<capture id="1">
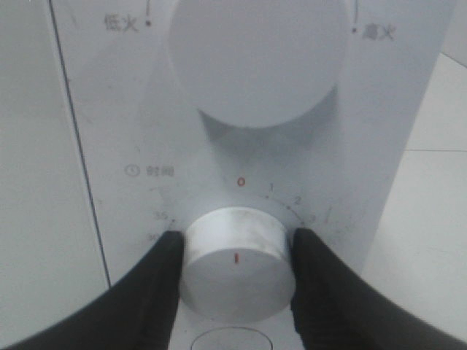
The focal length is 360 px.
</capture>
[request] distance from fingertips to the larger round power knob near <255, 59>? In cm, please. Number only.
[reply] 7.0
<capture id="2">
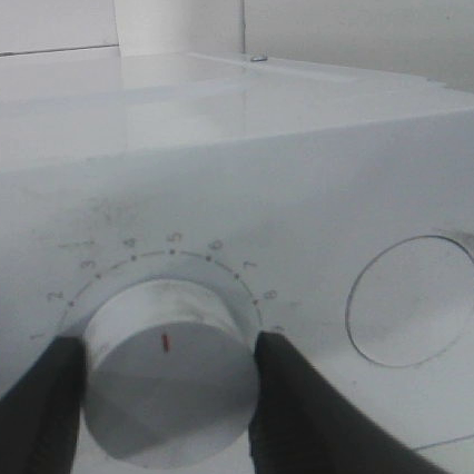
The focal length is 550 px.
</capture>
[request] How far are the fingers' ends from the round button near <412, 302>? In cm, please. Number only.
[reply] 6.5
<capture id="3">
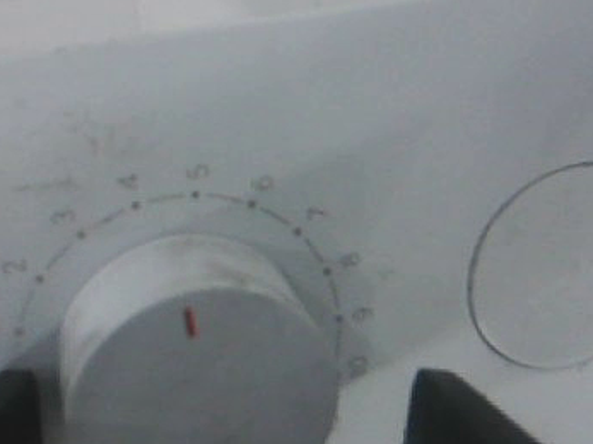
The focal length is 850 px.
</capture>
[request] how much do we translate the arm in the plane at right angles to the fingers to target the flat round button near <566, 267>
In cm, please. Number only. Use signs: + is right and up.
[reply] (5.6, 1.6)
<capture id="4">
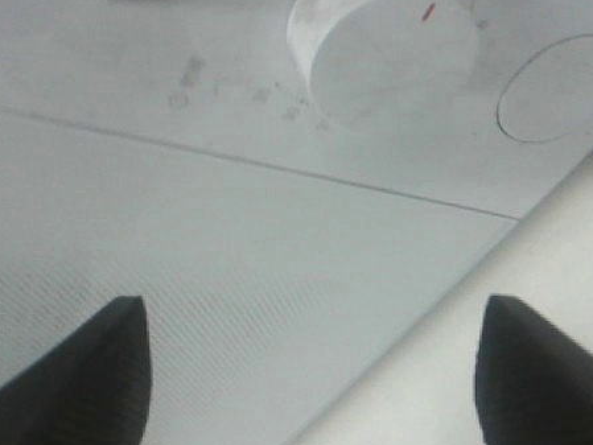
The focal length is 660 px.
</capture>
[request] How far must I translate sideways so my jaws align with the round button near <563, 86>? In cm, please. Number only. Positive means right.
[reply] 6.8
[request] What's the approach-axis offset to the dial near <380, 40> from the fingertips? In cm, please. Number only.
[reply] 2.7
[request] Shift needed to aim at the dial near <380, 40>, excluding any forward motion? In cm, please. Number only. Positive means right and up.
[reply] (1.5, 5.1)
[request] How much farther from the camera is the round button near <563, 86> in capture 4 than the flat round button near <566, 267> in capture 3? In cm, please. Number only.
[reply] 3.8
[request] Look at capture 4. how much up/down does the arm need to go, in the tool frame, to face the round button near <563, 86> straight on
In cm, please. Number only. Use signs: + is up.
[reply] 3.1
